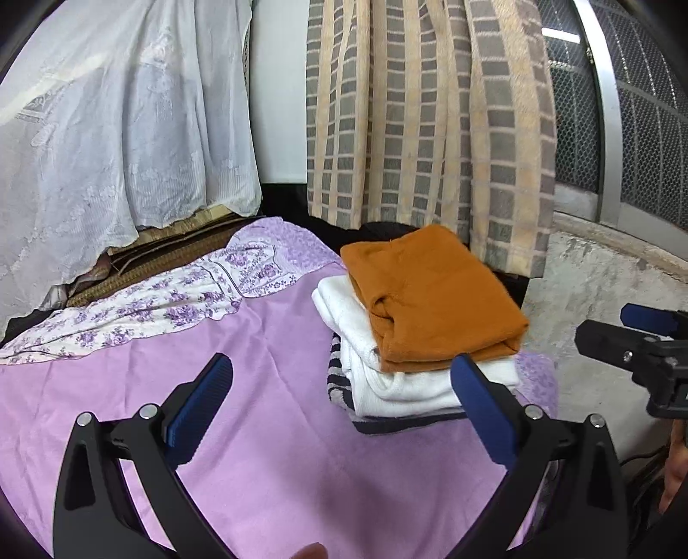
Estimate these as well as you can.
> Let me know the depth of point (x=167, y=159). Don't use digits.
Twenty-two inches
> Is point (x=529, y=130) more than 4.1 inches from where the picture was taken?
Yes
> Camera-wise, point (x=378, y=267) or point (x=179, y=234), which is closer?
Point (x=378, y=267)
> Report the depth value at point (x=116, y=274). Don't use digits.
Twenty-two inches
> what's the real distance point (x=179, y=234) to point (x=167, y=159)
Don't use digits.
Nine inches
